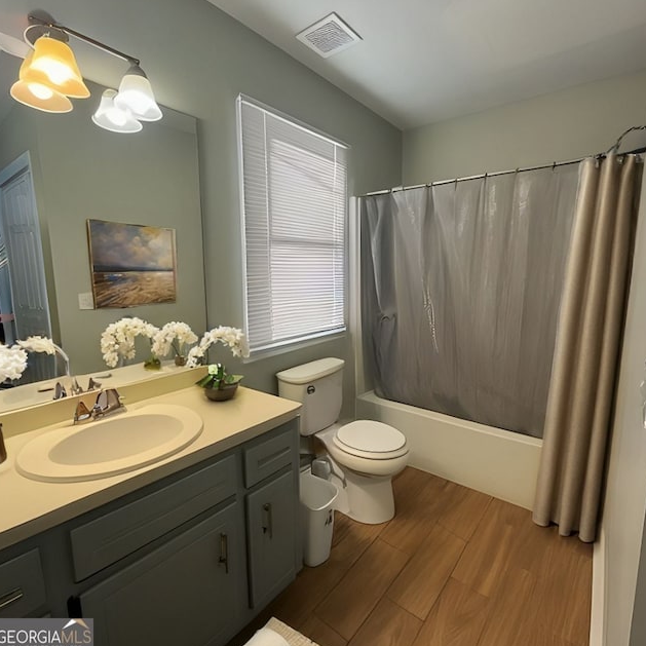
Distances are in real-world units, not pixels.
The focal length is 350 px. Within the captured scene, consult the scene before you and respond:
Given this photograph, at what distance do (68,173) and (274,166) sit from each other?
102 centimetres

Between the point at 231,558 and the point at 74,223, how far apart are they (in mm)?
1292

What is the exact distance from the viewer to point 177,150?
1.52 metres

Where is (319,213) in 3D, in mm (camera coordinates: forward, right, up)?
(2286, -20, 714)

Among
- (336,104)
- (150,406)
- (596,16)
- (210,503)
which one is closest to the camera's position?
(210,503)

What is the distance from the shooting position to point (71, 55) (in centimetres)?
111

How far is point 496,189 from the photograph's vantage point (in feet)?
6.80

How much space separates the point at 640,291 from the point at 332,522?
1.55 meters

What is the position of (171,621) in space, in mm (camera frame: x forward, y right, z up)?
(1032, -445, -874)

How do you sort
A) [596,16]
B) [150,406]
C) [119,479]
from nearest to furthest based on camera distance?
[119,479] < [150,406] < [596,16]

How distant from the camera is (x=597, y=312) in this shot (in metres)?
1.67

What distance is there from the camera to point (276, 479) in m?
1.33

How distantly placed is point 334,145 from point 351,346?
4.54 ft

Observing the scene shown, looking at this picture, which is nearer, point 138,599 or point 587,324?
point 138,599

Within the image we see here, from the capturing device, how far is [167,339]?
1.51 m

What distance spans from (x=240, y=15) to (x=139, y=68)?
66 cm

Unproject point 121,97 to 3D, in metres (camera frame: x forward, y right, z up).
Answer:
(1.27, -0.72, 0.81)

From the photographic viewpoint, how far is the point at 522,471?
2.03 m

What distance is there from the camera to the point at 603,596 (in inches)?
53.8

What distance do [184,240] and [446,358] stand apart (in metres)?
1.76

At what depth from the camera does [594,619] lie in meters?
1.35

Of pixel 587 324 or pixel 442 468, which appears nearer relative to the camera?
pixel 587 324

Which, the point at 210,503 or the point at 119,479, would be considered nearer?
the point at 119,479
